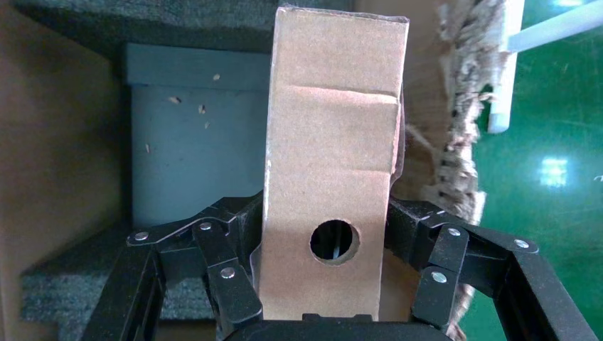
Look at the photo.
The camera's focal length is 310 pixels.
- spatial distance the cardboard box at (331, 142) to the surface at (198, 63): 25.8 cm
- the surface at (38, 65) → the surface at (111, 136) length: 11.1 cm
- distant one of the surface at (198, 63), the cardboard box at (331, 142): The surface at (198, 63)
- depth offset the surface at (449, 128) relative to the surface at (287, 151): 2.0 cm
